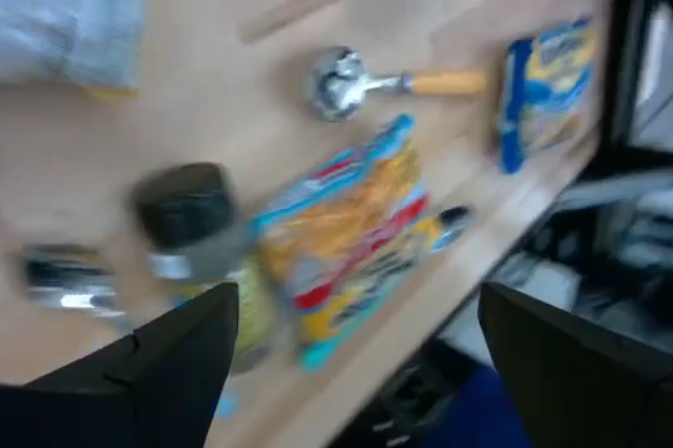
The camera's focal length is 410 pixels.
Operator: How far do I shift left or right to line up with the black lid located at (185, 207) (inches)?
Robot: 2.7 inches to the left
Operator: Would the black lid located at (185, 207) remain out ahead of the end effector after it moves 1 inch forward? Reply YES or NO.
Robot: YES
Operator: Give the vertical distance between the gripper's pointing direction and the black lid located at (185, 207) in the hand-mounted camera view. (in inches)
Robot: 0.3 inches up
